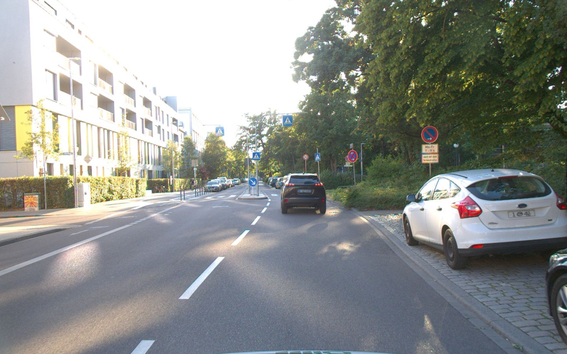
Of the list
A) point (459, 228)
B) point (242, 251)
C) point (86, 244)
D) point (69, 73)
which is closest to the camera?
point (459, 228)

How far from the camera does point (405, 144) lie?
1066 inches

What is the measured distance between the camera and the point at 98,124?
46.4m

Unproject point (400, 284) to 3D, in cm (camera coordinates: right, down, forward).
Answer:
(159, 149, 675)

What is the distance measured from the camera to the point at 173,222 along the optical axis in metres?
16.5

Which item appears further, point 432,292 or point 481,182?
point 481,182

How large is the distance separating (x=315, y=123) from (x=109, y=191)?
23.4 metres

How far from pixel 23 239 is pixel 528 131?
15.6 meters

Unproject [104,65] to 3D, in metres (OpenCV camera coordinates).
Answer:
(-18.89, -10.65, 49.19)

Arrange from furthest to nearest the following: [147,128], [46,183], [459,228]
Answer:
[147,128]
[46,183]
[459,228]

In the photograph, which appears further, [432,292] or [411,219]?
[411,219]

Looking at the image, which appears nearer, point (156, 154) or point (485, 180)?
point (485, 180)

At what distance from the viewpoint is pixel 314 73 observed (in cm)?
2345

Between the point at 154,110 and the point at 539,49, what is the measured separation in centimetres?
6694

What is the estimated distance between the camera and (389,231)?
12.5 m

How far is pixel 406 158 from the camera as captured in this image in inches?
1067

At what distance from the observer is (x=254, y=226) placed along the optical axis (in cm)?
1425

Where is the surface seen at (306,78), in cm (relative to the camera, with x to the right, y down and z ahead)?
(103, -515, 2692)

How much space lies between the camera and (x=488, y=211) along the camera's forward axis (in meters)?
6.95

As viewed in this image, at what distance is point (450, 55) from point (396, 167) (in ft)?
56.8

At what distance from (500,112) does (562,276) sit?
1167 centimetres

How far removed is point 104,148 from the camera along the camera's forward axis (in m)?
48.9

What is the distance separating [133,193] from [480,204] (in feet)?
132
